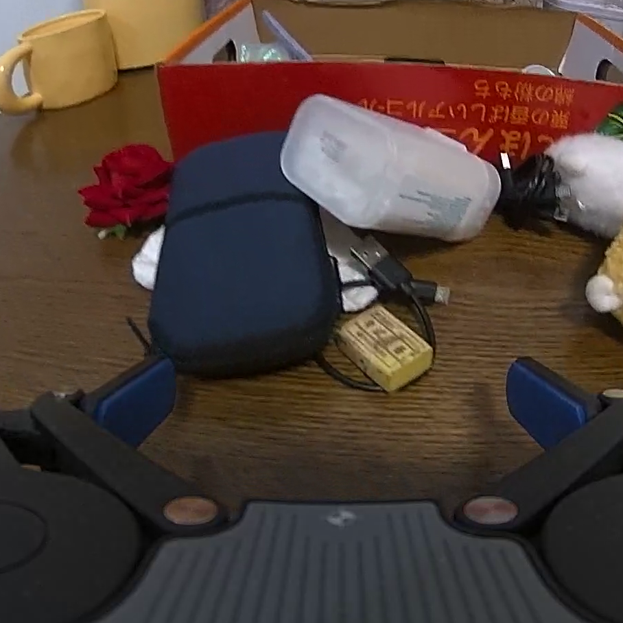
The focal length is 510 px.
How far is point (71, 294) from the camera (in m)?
0.22
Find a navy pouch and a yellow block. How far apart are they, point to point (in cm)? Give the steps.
Navy pouch: pixel (243, 261), depth ≈ 19.1 cm
Yellow block: pixel (387, 343), depth ≈ 18.4 cm
Gap across the image ≈ 6.2 cm
Depth gap = 19.1 - 18.4 = 0.7 cm
Distance = √(gap across the image² + depth gap²) = √(6.2² + 0.7²) = 6.2 cm
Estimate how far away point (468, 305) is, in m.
0.22
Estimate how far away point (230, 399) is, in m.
0.18
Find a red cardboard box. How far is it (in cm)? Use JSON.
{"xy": [411, 103], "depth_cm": 27.2}
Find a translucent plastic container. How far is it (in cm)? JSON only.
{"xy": [390, 185], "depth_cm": 19.5}
